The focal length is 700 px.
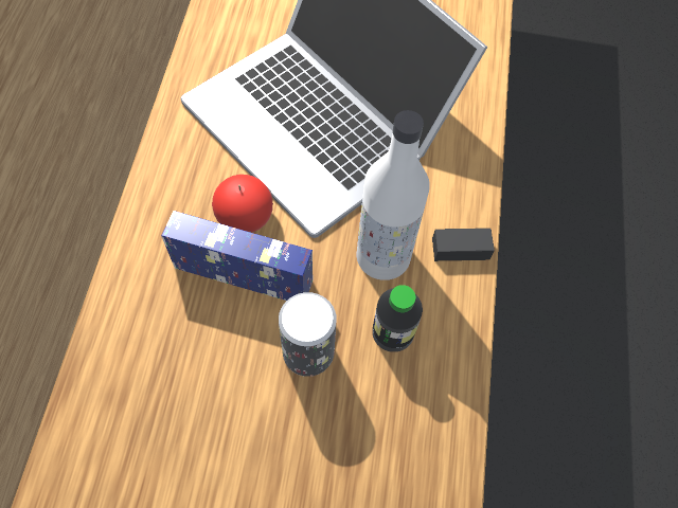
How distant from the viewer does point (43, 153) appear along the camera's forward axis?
1.092 meters

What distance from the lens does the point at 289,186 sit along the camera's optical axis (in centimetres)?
101.1

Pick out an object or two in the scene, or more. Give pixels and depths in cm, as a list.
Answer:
- block [462,245]: 95.6 cm
- box [237,256]: 86.8 cm
- bottle [396,319]: 83.6 cm
- can [307,333]: 79.5 cm

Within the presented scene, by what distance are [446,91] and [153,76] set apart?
776mm

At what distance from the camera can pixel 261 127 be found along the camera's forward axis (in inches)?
41.60

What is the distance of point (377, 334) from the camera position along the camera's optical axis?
0.894m

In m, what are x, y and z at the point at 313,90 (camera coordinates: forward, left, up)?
(1.092, 0.040, 0.253)

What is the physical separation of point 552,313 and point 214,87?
1036 mm

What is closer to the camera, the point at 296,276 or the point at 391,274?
the point at 296,276

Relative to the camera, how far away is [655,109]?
2020 millimetres

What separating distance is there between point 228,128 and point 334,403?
44.0cm

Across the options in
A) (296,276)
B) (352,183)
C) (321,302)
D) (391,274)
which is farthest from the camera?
(352,183)

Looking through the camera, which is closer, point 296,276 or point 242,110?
point 296,276

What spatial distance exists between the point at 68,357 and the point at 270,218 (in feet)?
1.040

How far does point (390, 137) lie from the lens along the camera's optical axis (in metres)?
1.057

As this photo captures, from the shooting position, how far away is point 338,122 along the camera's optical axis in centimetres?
106.5

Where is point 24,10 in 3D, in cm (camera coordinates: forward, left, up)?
(97.6, 42.3, 33.0)

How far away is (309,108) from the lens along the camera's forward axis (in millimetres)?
1075
